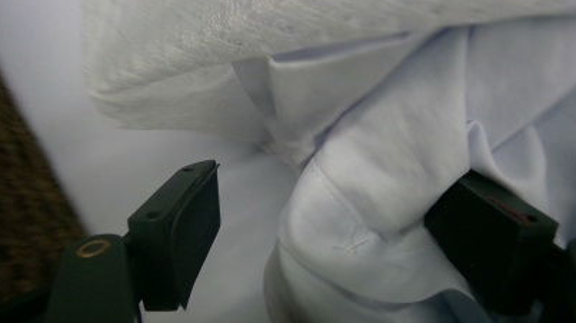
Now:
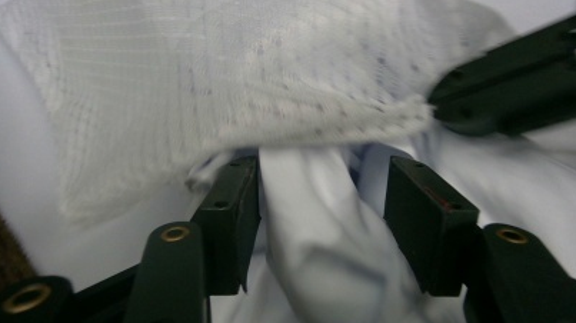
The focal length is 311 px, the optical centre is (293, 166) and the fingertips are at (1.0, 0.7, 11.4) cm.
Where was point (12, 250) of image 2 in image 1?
[39, 174]
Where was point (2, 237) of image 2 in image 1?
[27, 156]
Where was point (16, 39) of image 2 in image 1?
out of view
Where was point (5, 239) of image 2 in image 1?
[30, 158]
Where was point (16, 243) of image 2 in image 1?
[44, 160]
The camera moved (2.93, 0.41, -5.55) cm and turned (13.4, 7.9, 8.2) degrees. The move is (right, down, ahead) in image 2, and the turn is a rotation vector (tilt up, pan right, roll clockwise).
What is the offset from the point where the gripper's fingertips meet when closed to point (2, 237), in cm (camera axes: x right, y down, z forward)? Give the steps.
In image 1: (27, 156)
Lens distortion: small
With the camera's turn undone = (27, 156) rotated by (-13.4, -7.9, -8.2) degrees = (-63, 283)
Parallax in x = -63 - 2 = -65 px
Pixels from centre = -63 - 293 = -356 px
Depth = (focal length * move right - pixels from centre * move ahead) / parallax = (311 * 2.93 - (-356) * (-5.55)) / (-65) = (911.23 - 1975.8) / (-65) = -1064.57 / (-65) = 16.4 cm
Right of the camera ≈ -15.5 cm
Down from the camera ≈ 3.8 cm
From the fingertips = (right, down, depth) - fingertips = (-15.5, 3.8, 16.4) - (1.0, 0.7, 11.4) = (-16.5, 3.1, 5.0) cm
Between the fingers? no
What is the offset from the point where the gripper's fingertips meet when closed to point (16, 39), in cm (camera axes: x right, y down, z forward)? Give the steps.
In image 1: out of view, so can't triangulate
Depth by eye ≈ 21.5 cm
Right of the camera ≈ -19.3 cm
Down from the camera ≈ -8.8 cm
From the fingertips = (right, down, depth) - fingertips = (-19.3, -8.8, 21.5) - (1.0, 0.7, 11.4) = (-20.3, -9.5, 10.1) cm
Between the fingers? no
